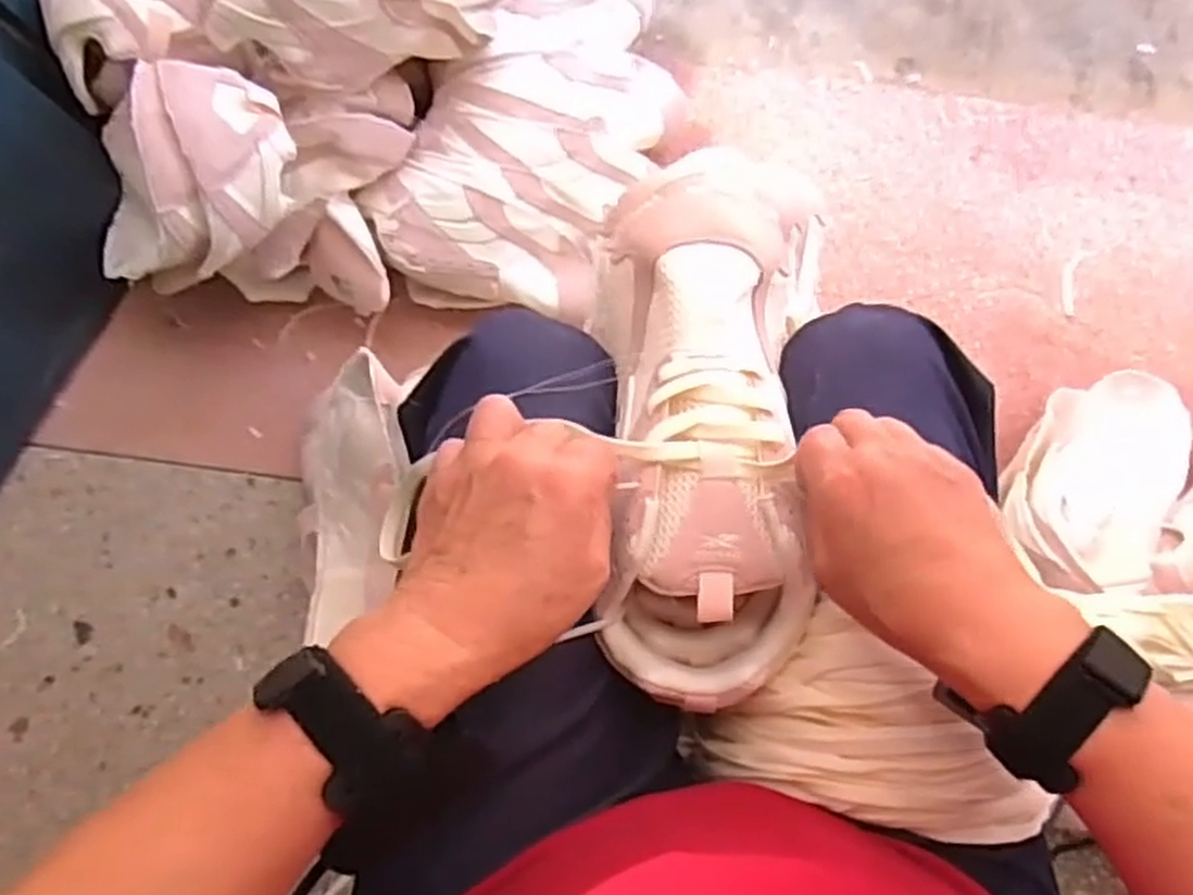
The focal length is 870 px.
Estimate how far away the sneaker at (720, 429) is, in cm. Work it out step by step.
Opposite edges: (706, 149), (702, 712)
Physical size across the line of sight ≈ 27.5 cm
Apparent size = √((706 − 702)² + (712 − 149)²) = 563 px
Distance = focal length × physical size / apparent size = 870 × 27.5 / 563 = 42.5 cm
